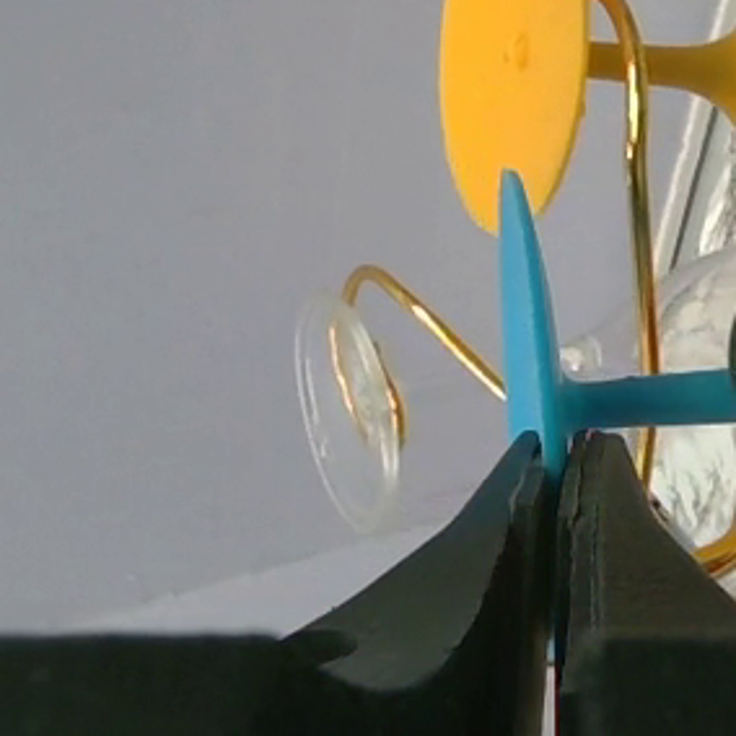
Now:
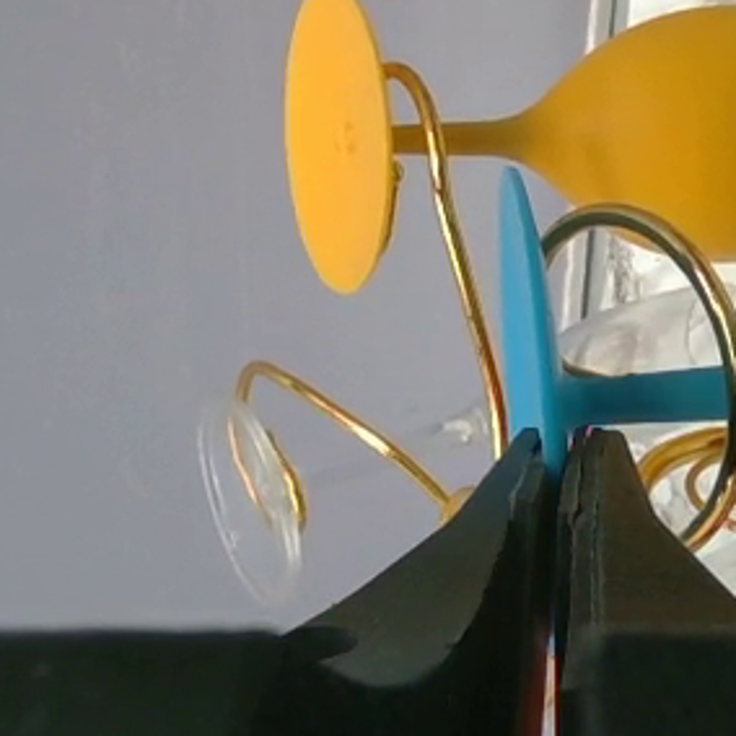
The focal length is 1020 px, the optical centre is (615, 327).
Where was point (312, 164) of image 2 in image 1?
[470, 65]
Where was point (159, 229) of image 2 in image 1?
[268, 58]
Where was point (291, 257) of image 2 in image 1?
[400, 105]
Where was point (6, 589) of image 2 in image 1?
[80, 401]
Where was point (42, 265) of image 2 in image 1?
[145, 81]
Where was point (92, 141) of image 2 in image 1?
out of view
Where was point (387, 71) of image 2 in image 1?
out of view
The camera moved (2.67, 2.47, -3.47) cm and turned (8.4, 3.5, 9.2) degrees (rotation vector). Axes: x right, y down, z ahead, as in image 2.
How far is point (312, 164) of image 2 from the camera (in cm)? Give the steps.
Same point in image 1: (470, 65)
Lens distortion: small
Corrected for the turn = (470, 65) rotated by (-8.4, -3.5, -9.2) degrees = (383, 248)
Shift in y = 248 - 164 = 84 px
Pixels from centre = 248 - 327 = -79 px
Depth = (focal length × move down - pixels from centre × move ahead) / shift = (1020 × 2.47 - (-79) × (-3.47)) / 84 = (2519.4 - 274.13) / 84 = 2245.27 / 84 = 26.7 cm
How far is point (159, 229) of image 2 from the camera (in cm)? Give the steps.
Same point in image 1: (268, 58)
Lens distortion: small
Corrected for the turn = (268, 58) rotated by (-8.4, -3.5, -9.2) degrees = (179, 271)
Shift in y = 271 - 229 = 42 px
Pixels from centre = 271 - 327 = -56 px
Depth = (focal length × move down - pixels from centre × move ahead) / shift = (1020 × 2.47 - (-56) × (-3.47)) / 42 = (2519.4 - 194.32) / 42 = 2325.08 / 42 = 55.4 cm
